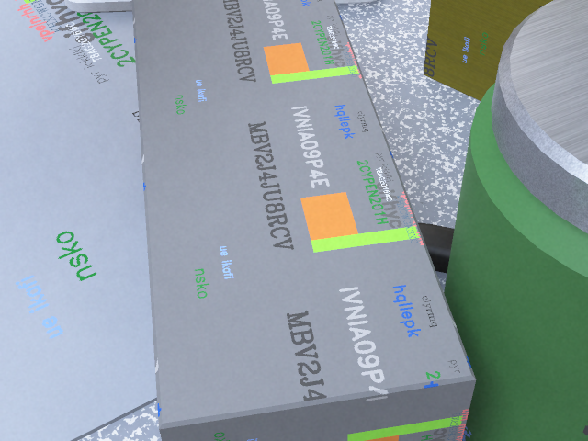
Which is farther away in this picture, the spot at pixel (175,23) or the spot at pixel (411,19)? The spot at pixel (411,19)
From the camera, how far is the spot at pixel (148,197)? Don't use digits. Two hundred nineteen millimetres
what depth is the spot at pixel (123,413) at
Don't use digits. Two hundred fifty-five millimetres
Say whether the spot at pixel (189,166) is located less than 100 millimetres from the camera that shot this. Yes or no? No
Say the depth of the spot at pixel (339,408). Don't use digits. One hundred seventy-nine millimetres
Say the depth of the spot at pixel (109,103). Don't use digits. Three hundred fifty-eight millimetres
What's the distance between the spot at pixel (148,197) and the spot at pixel (339,408)? Don't use digits. Seventy-six millimetres
